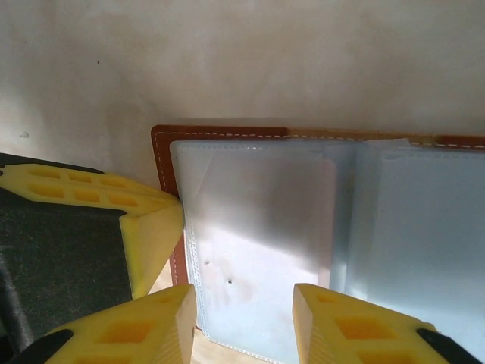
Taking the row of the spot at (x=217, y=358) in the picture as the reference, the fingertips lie above it.
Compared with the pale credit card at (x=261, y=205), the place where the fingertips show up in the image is lower.
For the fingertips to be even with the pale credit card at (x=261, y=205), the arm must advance 1 inch.
